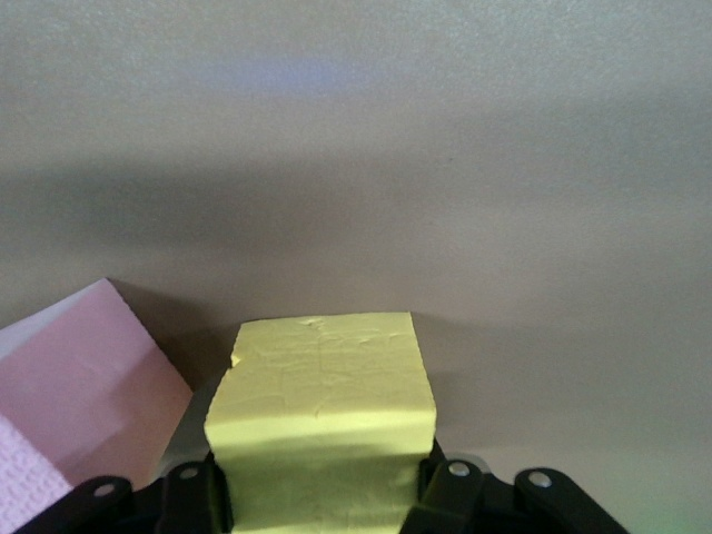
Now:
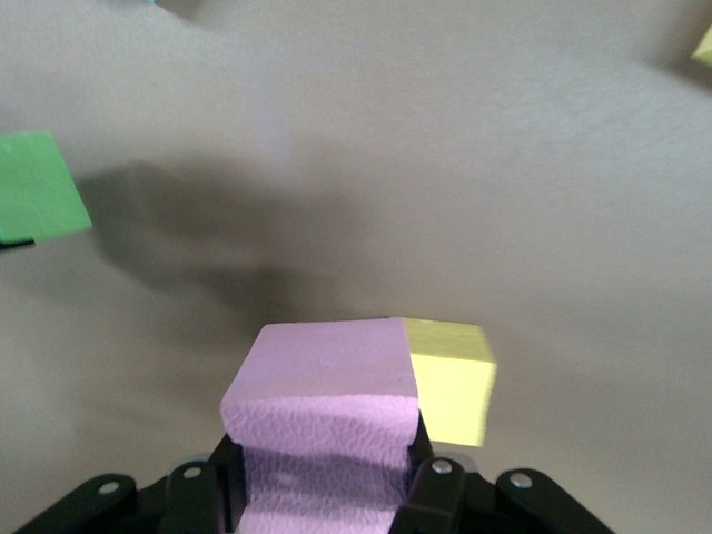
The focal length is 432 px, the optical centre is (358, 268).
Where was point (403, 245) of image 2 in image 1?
[167, 189]
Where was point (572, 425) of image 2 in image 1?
[618, 387]
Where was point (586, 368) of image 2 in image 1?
[610, 285]
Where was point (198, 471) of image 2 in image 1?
on the gripper
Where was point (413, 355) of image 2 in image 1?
[209, 423]
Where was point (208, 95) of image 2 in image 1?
out of view
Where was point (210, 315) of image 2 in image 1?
out of view
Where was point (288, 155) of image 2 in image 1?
out of view
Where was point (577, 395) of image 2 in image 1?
[610, 336]
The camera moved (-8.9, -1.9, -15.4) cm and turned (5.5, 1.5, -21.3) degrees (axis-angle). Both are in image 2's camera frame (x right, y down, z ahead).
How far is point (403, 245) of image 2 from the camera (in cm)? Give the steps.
Match in image 1: (167, 189)
Lens distortion: small
Without the rotation = (167, 189) rotated by (-5.5, -1.5, 21.3) degrees = (192, 165)
Disparity in x = 192 − 403 = -211 px
Pixels from centre = 192 − 358 = -166 px
Depth = (focal length × move right − pixels from centre × move ahead) / disparity = (432 × (-8.9) − (-166) × (-15.4)) / (-211) = (-3844.8 − 2556.4) / (-211) = -6401.2 / (-211) = 30.3 cm
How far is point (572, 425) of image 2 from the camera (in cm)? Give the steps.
Match in image 1: (618, 387)
Lens distortion: small
Without the rotation = (618, 387) rotated by (-5.5, -1.5, 21.3) degrees = (544, 518)
Disparity in y = 518 − 425 = 93 px
Pixels from centre = 518 − 268 = 250 px
Depth = (focal length × move down − pixels from centre × move ahead) / disparity = (432 × (-1.9) − 250 × (-15.4)) / 93 = (-820.8 − (-3850)) / 93 = 3029.2 / 93 = 32.6 cm
